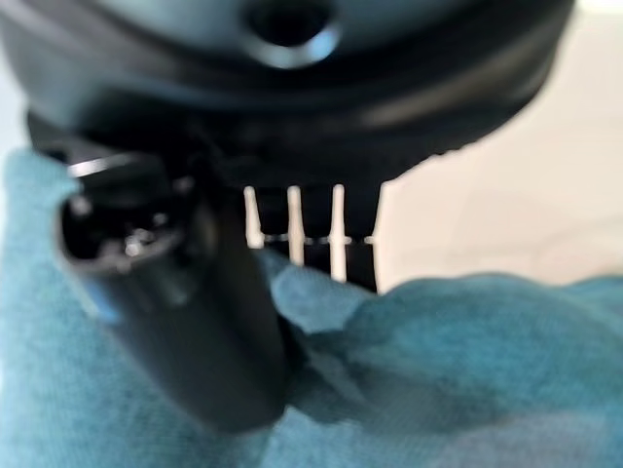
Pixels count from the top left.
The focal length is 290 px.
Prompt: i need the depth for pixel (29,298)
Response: Pixel (29,298) sits about 9.7 centimeters away.

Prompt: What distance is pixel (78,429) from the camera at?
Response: I'd say 9.1 centimeters.

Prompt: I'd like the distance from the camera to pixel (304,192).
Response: Approximately 11.3 centimeters.

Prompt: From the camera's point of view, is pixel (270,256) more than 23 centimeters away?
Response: no

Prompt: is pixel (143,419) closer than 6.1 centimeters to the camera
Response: no

